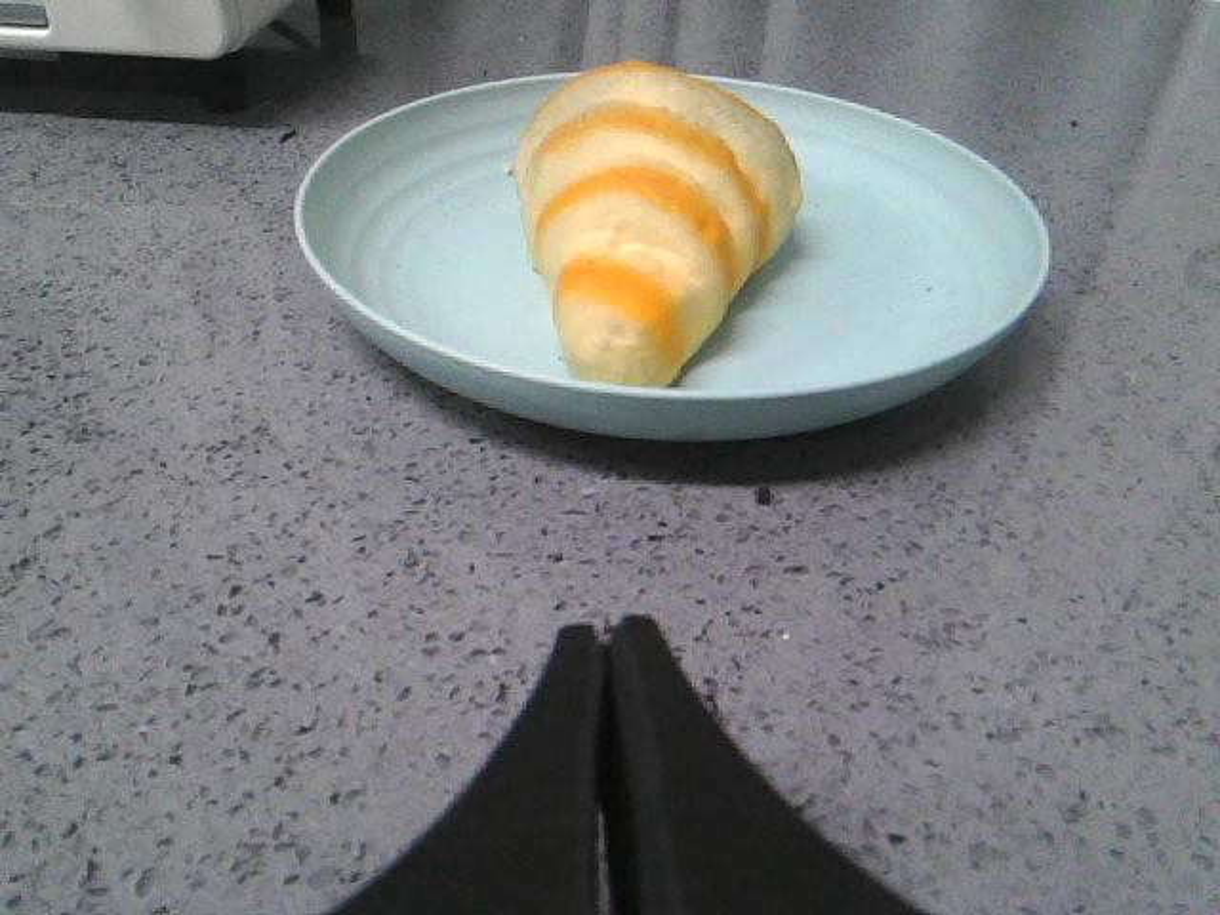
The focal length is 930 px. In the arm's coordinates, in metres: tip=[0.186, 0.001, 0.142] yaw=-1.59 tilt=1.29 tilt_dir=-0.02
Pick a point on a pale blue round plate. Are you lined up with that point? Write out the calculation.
Pale blue round plate: pixel (915, 267)
Going straight down, the gripper lands at: (628, 851)
Offset right in the image ≈ 0.092 m
Offset up in the image ≈ 0.178 m
Image right, in the arm's axes = (cos(yaw), sin(yaw)) = (cos(-1.59), sin(-1.59)) = (-0.019, -1.000)
Image up, in the arm's axes = (-sin(yaw), cos(yaw)) = (1.000, -0.019)
Move = offset right × image right + offset up × image up = 0.092 × (-0.019, -1.000) + 0.178 × (1.000, -0.019) = (0.176, -0.095) m
Goal = tip + move = (0.186, 0.001) + (0.176, -0.095) = (0.362, -0.094) m
Distance to move = √(0.176² + (-0.095)²) = 0.200 m
Lined up (within 0.02 m)? 0.200 ≥ 0.02, so no
